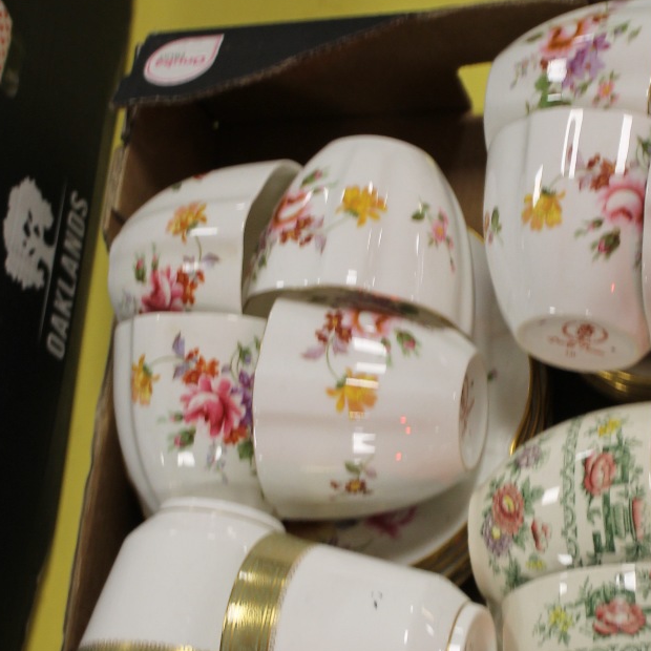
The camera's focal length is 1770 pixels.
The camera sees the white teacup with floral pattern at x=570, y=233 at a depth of six hundred ninety-two millimetres.
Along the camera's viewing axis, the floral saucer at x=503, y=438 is seven hundred eighty-two millimetres out.
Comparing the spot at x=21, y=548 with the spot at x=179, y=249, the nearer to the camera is the spot at x=179, y=249.
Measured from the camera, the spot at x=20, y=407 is eight hundred seventy millimetres away.
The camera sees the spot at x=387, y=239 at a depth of seven hundred twenty-two millimetres.
